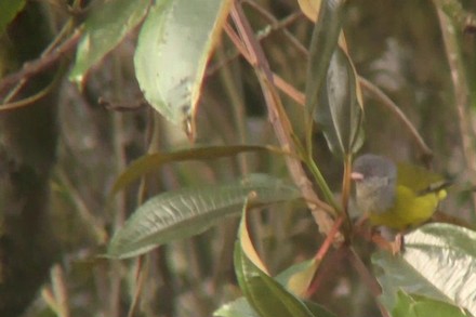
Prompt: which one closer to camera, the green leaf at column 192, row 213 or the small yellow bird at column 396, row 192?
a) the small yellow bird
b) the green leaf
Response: b

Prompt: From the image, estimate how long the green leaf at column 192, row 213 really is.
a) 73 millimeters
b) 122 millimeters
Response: b

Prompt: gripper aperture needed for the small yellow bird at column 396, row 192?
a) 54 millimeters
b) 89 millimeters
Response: a

